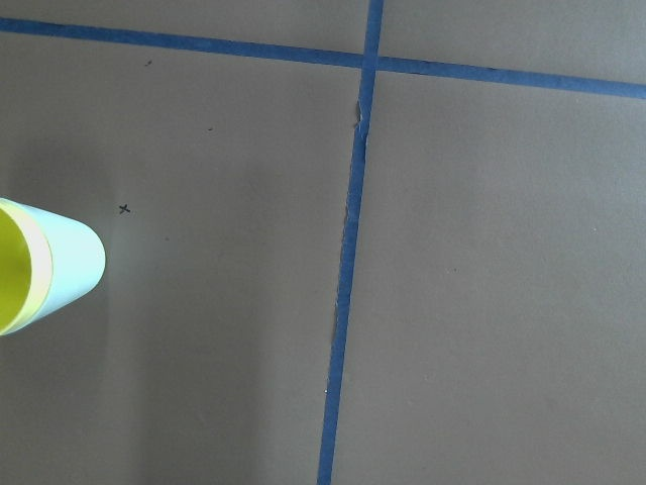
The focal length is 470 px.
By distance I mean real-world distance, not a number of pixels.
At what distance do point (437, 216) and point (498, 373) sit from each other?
0.12 m

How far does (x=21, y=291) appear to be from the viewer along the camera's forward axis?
23.6 cm

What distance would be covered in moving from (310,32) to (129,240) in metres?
0.20

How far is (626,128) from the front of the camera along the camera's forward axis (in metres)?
0.34

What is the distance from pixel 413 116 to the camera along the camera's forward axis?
33.5 cm

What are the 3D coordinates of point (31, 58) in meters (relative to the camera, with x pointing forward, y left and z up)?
(0.333, 0.210, 0.131)

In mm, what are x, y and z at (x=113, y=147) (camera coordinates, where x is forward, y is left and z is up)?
(334, 151, 67)

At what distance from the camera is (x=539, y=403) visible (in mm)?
339

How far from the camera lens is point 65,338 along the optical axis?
0.34m

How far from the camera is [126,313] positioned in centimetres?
33.6

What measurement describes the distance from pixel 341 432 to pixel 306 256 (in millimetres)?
131

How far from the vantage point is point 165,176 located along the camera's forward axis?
33.5 centimetres

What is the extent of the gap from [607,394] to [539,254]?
11.4cm

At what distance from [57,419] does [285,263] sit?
200 millimetres

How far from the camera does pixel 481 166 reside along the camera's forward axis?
0.34 meters

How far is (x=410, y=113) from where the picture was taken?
33.5 cm

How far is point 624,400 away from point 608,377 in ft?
0.07

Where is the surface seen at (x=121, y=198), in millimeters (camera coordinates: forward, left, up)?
(335, 145, 30)
